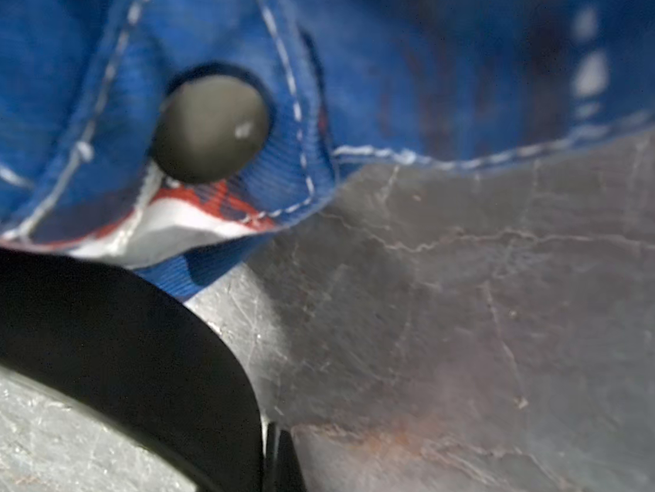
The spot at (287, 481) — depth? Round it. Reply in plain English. The camera sees the spot at (287, 481) at a depth of 0.08m.
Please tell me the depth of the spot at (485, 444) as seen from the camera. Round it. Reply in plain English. The spot at (485, 444) is at a depth of 0.11m.
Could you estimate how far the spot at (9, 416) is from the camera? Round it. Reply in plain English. From where the picture was taken, the spot at (9, 416) is about 0.11m away.
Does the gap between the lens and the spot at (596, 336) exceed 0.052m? Yes.
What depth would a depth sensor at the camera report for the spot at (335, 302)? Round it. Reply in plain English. Measured from the camera, the spot at (335, 302) is 0.10m away.
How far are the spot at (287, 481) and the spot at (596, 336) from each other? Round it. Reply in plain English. The Euclidean distance from the spot at (287, 481) to the spot at (596, 336) measures 0.08m.
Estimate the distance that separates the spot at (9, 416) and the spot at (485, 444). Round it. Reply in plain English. The spot at (9, 416) and the spot at (485, 444) sit about 0.14m from each other.
